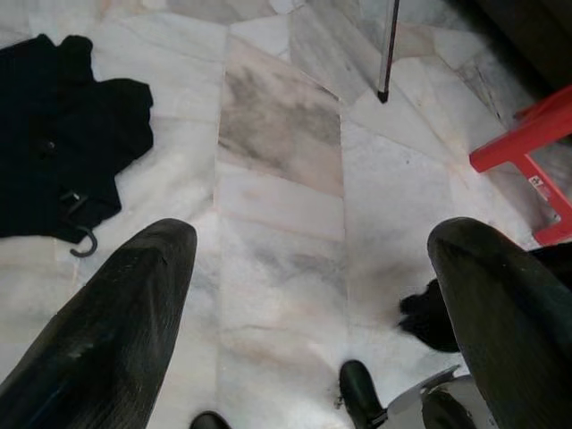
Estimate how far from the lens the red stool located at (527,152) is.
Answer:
89.2 cm
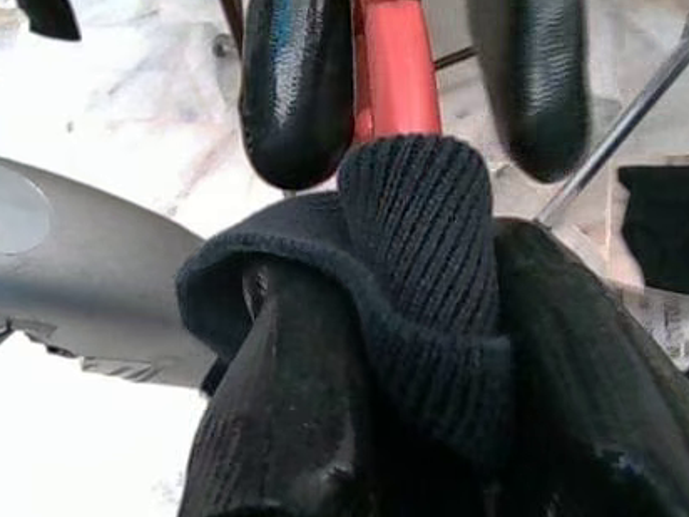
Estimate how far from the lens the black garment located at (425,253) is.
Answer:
6.7 cm
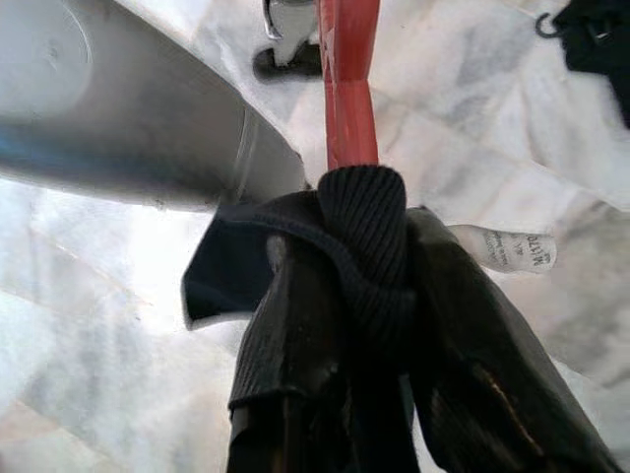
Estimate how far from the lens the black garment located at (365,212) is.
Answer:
6.9 cm
